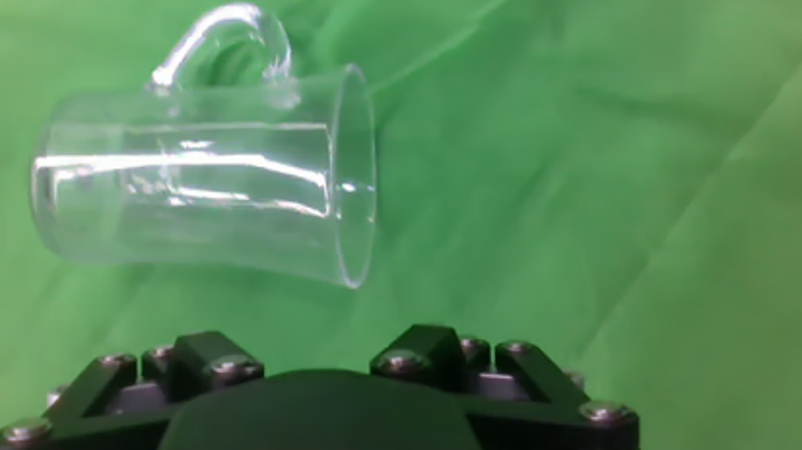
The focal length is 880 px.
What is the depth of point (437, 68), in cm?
40.0
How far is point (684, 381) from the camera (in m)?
0.379
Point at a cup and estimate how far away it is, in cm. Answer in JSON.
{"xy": [195, 173], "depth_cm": 33.8}
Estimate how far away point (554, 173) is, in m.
0.391
